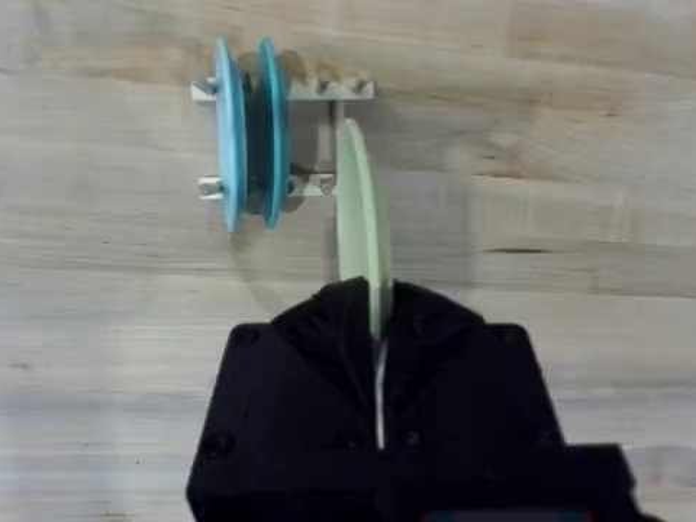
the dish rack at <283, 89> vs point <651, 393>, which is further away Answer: point <651, 393>
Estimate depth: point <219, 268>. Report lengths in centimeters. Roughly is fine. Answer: 40 centimeters
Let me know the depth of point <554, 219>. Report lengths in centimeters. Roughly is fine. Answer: 42 centimeters
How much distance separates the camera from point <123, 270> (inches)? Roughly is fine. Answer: 16 inches
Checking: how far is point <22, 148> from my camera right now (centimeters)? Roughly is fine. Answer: 38 centimeters
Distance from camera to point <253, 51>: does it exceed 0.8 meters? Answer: no
